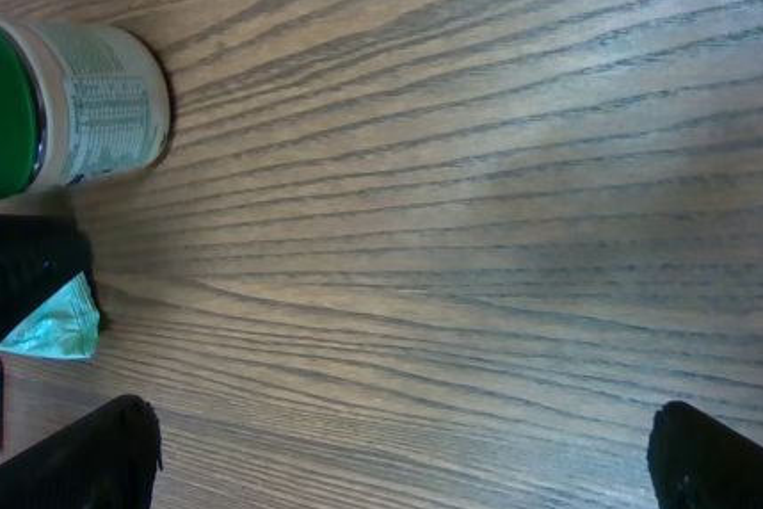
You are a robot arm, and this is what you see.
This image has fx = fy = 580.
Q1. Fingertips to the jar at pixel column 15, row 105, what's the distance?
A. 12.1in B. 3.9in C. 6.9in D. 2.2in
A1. C.

